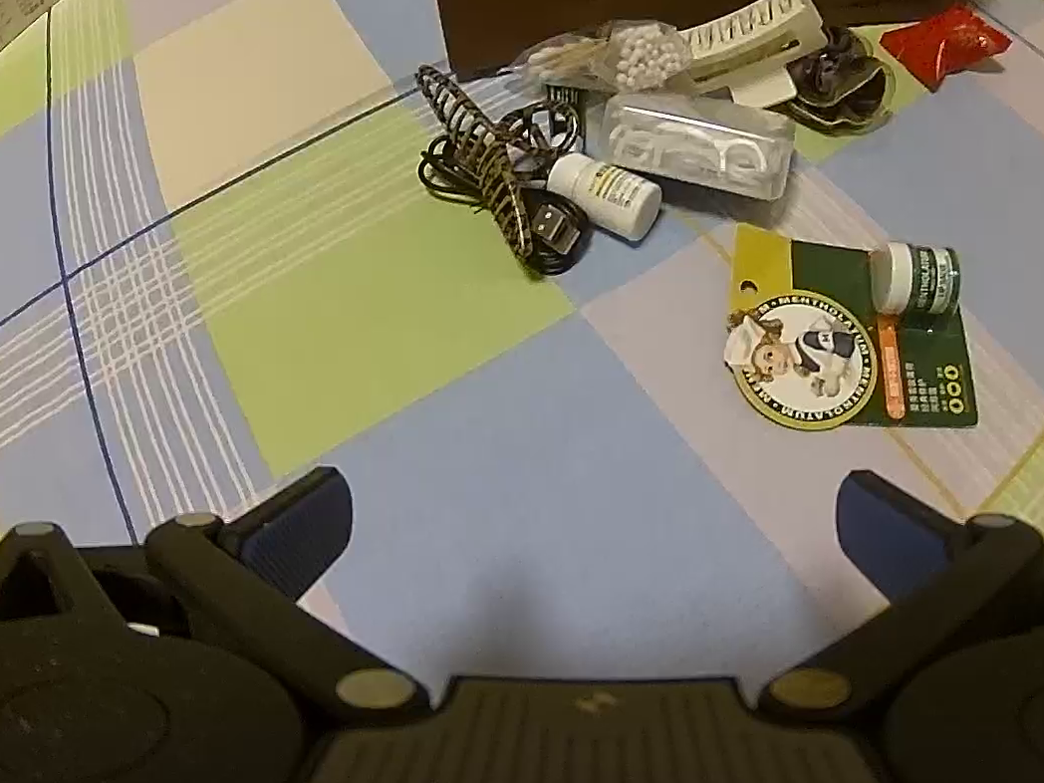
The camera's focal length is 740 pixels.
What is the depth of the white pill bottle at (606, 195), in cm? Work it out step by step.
Actual size ≈ 5.2 cm
Opposite edges: (550, 170), (655, 218)
Apparent size = sqrt((655 - 550)^2 + (218 - 170)^2) = 115 px
Distance from the camera = focal length * actual size / apparent size = 740 * 5.2 / 115 = 33.5 cm
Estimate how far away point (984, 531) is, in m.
0.090
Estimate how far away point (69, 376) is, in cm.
30.2
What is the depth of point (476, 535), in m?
0.269
